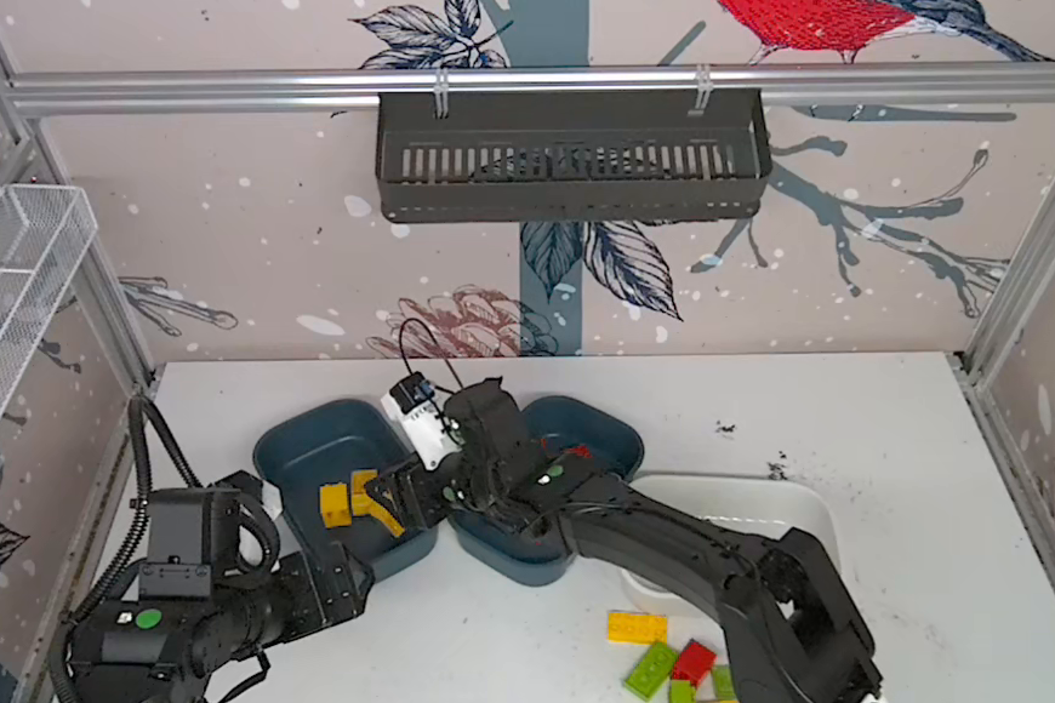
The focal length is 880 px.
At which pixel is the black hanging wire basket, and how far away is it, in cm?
(442, 156), 97.4 cm
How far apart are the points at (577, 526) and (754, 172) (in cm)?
46.5
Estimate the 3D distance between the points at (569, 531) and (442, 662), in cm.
29.0
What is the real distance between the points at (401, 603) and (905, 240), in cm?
79.5
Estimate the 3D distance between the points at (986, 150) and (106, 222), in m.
1.073
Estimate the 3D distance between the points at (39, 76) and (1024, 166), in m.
1.139
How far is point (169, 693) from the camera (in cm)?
52.6
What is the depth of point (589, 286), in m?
1.212
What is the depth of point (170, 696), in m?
0.526
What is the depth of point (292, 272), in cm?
117.4
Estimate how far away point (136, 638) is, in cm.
54.6
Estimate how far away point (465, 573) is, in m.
1.025
